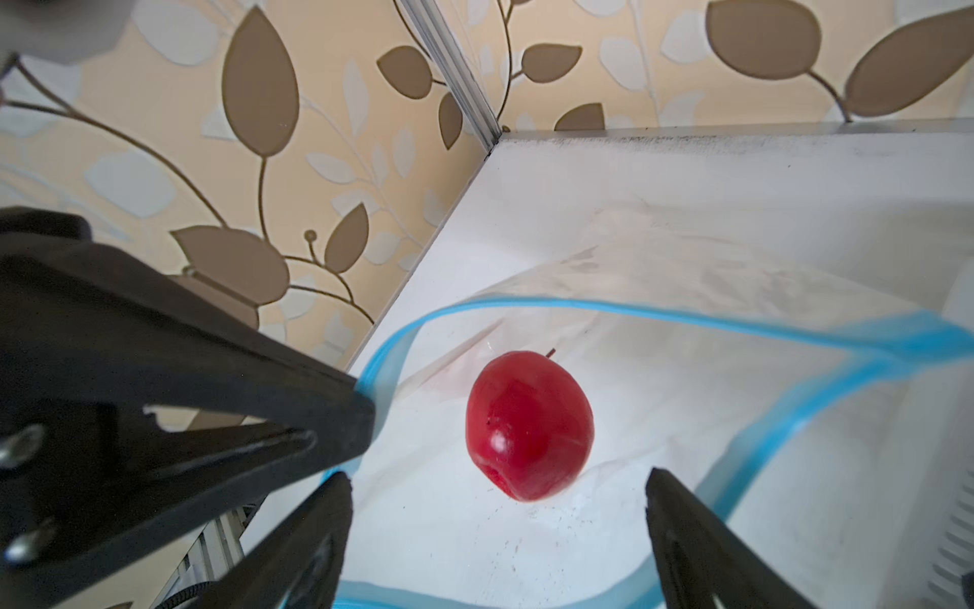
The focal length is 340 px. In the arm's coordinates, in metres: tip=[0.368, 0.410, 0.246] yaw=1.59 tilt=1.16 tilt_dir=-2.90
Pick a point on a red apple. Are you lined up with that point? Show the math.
Red apple: at (529, 411)
Where the gripper would land if lowered vertically: (634, 537)
Offset right in the image ≈ -0.004 m
Offset up in the image ≈ 0.034 m
Image right, in the arm's axes = (cos(yaw), sin(yaw)) = (cos(1.59), sin(1.59)) = (-0.019, 1.000)
Image up, in the arm's axes = (-sin(yaw), cos(yaw)) = (-1.000, -0.019)
Move = offset right * image right + offset up * image up = -0.004 * (-0.019, 1.000) + 0.034 * (-1.000, -0.019) = (-0.034, -0.005) m
Goal = tip + move = (0.368, 0.410) + (-0.034, -0.005) = (0.334, 0.405) m
Length of the move = sqrt((-0.034)^2 + (-0.005)^2) = 0.034 m
Lined up (within 0.02 m)? 0.034 >= 0.02, so no
